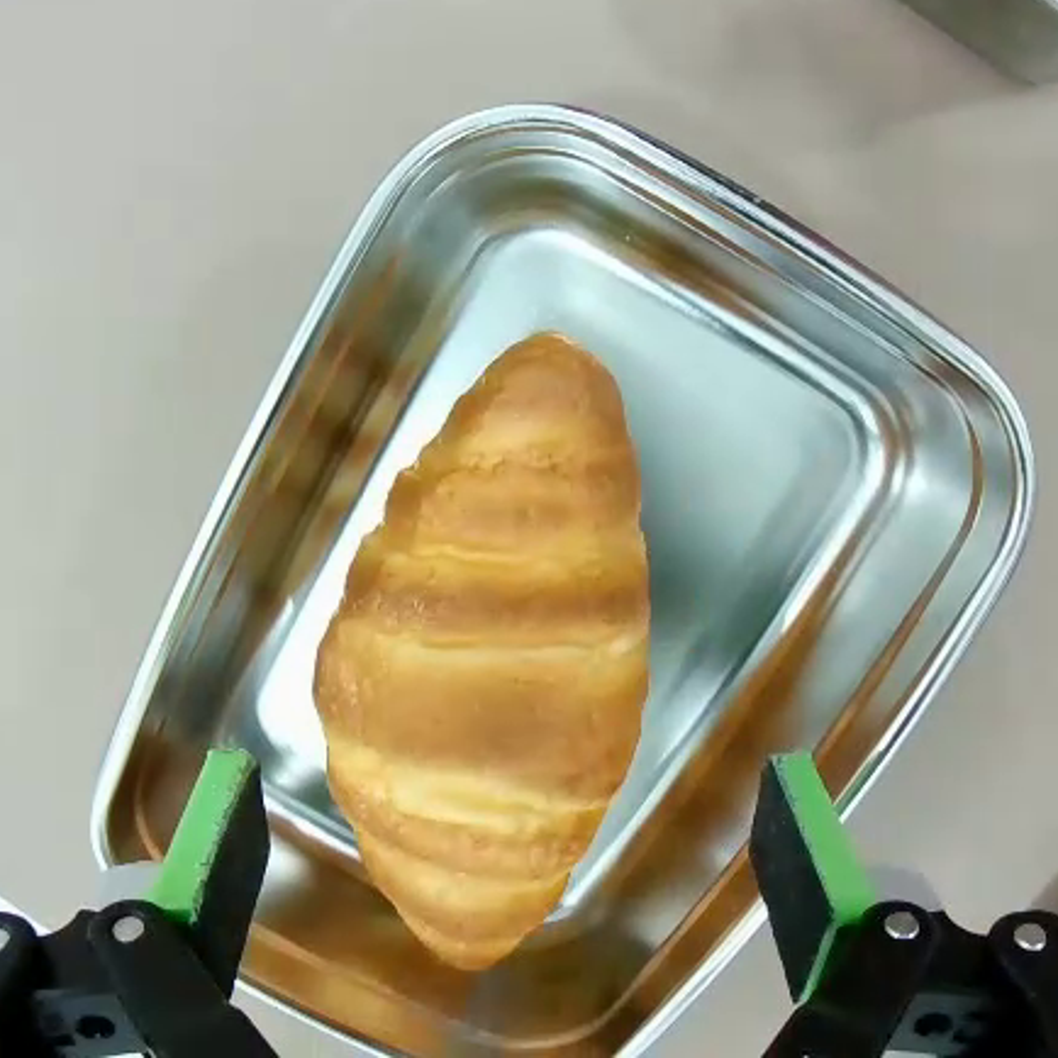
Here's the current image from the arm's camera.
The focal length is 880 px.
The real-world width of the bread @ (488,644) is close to 6.3 cm.
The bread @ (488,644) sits 15.9 cm from the camera.
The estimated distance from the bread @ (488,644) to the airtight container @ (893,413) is 9.9 cm.
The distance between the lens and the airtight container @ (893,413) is 17.8 cm.
